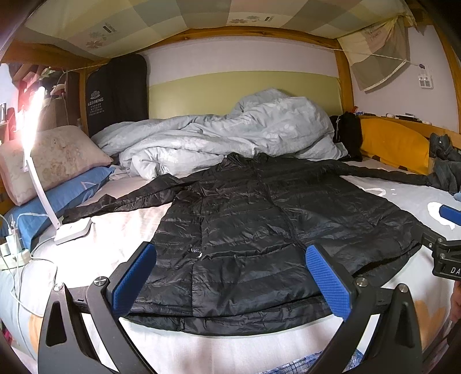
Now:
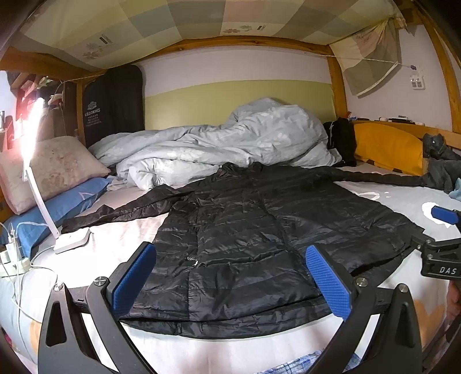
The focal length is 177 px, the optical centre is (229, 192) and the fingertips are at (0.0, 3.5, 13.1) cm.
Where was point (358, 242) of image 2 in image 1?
[365, 238]
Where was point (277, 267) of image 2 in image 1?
[285, 261]
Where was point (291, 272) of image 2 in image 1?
[299, 266]
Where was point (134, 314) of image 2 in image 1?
[135, 309]
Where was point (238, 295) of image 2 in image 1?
[244, 290]
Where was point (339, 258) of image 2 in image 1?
[347, 254]
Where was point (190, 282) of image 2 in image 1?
[194, 275]
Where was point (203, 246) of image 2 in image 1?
[207, 237]
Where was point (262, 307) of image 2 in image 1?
[268, 303]
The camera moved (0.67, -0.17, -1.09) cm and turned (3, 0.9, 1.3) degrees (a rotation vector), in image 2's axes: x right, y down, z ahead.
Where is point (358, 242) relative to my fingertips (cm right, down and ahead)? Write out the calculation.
In image 1: (365, 238)
Lens distortion: too large to triangulate
Depth ≈ 22.0 cm
Right of the camera ≈ 20.6 cm
Down from the camera ≈ 8.0 cm
Offset = (right, down, depth) − fingertips = (20.6, 8.0, 22.0) − (0.0, 3.5, 13.1) = (20.6, 4.5, 8.9) cm
Would the fingertips close on that exact spot? no
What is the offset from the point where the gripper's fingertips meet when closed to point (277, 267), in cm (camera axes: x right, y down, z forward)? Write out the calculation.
In image 1: (285, 261)
Lens distortion: small
Without the rotation = (285, 261) rotated by (-3, -0.9, -1.3) degrees = (285, 270)
Disparity in x = 285 − 277 = 8 px, too small to triangulate
Depth ≈ 22.8 cm
Right of the camera ≈ 6.8 cm
Down from the camera ≈ 10.6 cm
Offset = (right, down, depth) − fingertips = (6.8, 10.6, 22.8) − (0.0, 3.5, 13.1) = (6.8, 7.1, 9.7) cm
Would the fingertips close on that exact spot? no
